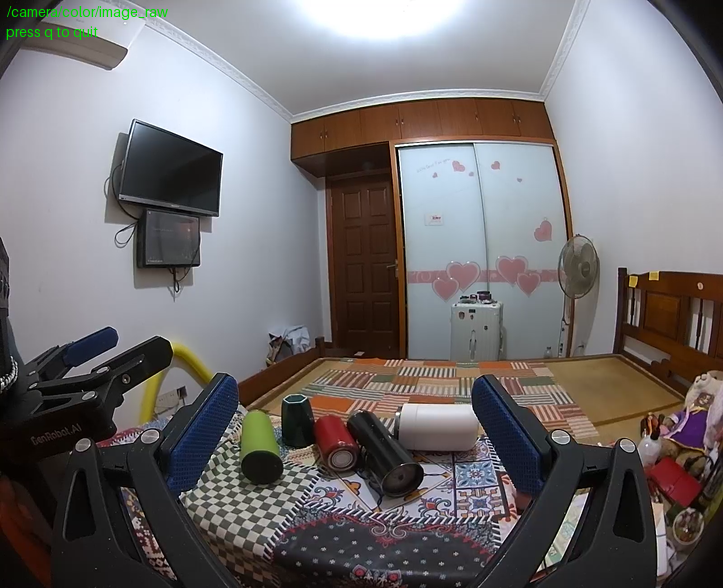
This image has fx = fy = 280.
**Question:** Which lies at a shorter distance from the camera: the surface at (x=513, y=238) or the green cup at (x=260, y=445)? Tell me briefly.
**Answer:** The green cup at (x=260, y=445) is closer to the camera.

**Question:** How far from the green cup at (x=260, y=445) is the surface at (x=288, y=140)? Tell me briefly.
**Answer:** Around 9.2ft.

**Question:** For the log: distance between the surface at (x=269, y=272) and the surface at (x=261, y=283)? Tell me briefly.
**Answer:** The distance is about 0.4ft.

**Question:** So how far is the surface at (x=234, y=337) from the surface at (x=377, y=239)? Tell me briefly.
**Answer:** roughly 6.0ft

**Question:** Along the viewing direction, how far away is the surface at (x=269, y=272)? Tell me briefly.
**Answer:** It's roughly 7.4ft from the lens.

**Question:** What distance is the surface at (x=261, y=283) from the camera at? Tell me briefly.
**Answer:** Estimated at 7.1ft.

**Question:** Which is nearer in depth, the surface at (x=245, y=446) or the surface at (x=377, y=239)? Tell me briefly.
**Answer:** The closer one is the surface at (x=245, y=446).

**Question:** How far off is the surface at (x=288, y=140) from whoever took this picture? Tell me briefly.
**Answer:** Roughly 8.0ft from the viewpoint.

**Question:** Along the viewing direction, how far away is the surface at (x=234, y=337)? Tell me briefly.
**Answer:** Estimated at 6.0ft.

